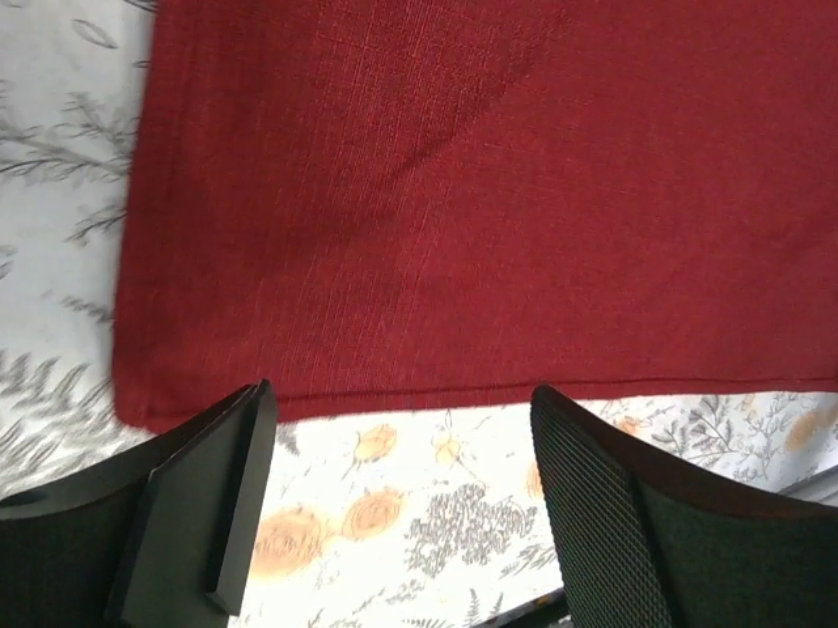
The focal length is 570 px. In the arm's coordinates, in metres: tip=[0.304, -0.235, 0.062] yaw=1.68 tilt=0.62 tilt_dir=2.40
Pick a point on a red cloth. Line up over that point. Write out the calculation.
Red cloth: pixel (483, 196)
Where the gripper would land: (326, 311)
Error right in the picture: about 0.061 m
Error up in the picture: about 0.033 m
Picture right, in the arm's axes = (cos(yaw), sin(yaw)) = (cos(1.68), sin(1.68)) = (-0.109, 0.994)
Picture up, in the arm's axes = (-sin(yaw), cos(yaw)) = (-0.994, -0.109)
Move = error right * picture right + error up * picture up = 0.061 * (-0.109, 0.994) + 0.033 * (-0.994, -0.109) = (-0.039, 0.057) m
New position = tip + move = (0.304, -0.235) + (-0.039, 0.057) = (0.265, -0.178) m
Distance to move = sqrt((-0.039)^2 + 0.057^2) = 0.069 m
Lined up already (within 0.02 m)? 0.069 >= 0.02, so no
